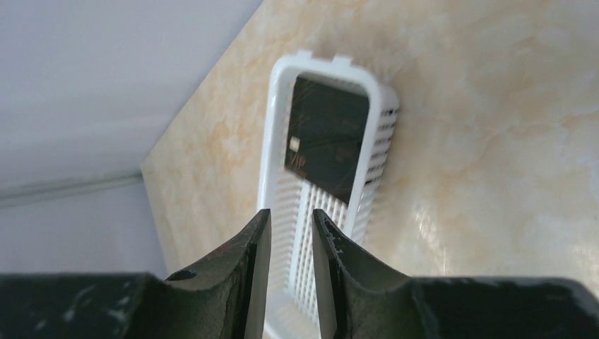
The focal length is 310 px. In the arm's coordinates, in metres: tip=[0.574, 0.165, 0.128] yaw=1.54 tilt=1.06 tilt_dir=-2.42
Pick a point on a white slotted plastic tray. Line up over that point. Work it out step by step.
White slotted plastic tray: pixel (277, 141)
Spot straight below the gripper: (405, 184)
Offset right in the image: about -0.104 m
Offset up in the image: about 0.024 m
Image right, in the arm's axes = (cos(yaw), sin(yaw)) = (cos(1.54), sin(1.54)) = (0.031, 1.000)
Image up, in the arm's axes = (-sin(yaw), cos(yaw)) = (-1.000, 0.031)
Move = offset right * image right + offset up * image up = -0.104 * (0.031, 1.000) + 0.024 * (-1.000, 0.031) = (-0.027, -0.103) m
New position = tip + move = (0.574, 0.165) + (-0.027, -0.103) = (0.547, 0.062) m
Distance to move = sqrt((-0.027)^2 + (-0.103)^2) = 0.106 m
Lined up to begin with (within 0.02 m)? 0.106 >= 0.02, so no
